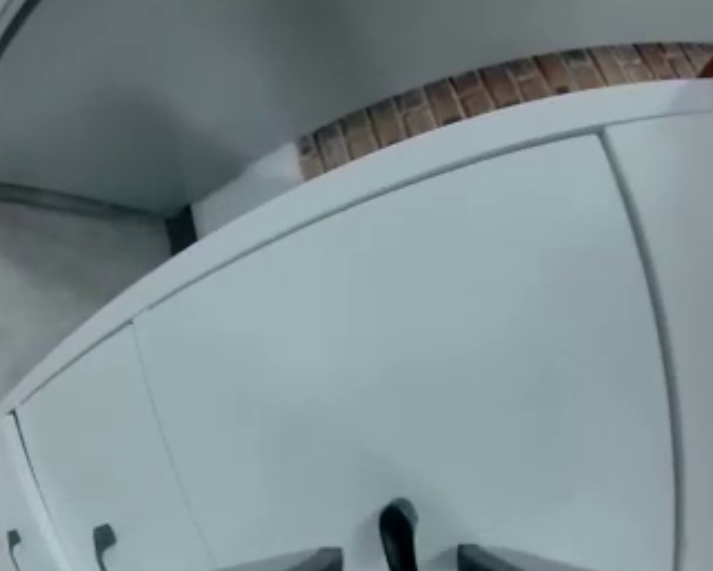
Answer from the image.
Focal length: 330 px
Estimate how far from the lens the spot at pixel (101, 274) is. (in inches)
roughly 23.0 in

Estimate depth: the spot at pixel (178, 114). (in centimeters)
roughly 50.7 cm

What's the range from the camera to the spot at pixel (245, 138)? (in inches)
roughly 24.6 in

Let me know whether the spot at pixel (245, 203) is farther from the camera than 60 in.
no

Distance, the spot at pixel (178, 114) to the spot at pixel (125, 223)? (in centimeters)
roughly 29.6 cm

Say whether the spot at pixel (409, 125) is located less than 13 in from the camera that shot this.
no

